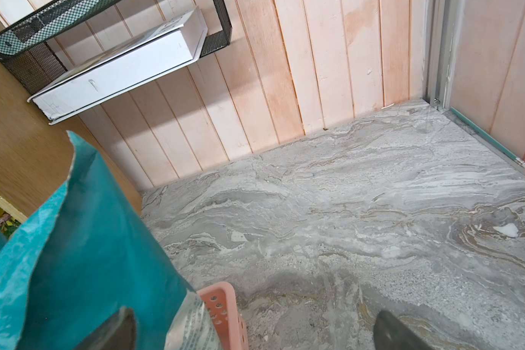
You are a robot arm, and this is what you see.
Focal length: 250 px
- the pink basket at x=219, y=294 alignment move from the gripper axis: 4 centimeters to the left, 16 centimeters down
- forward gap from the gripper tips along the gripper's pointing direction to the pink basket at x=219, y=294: 15 centimeters
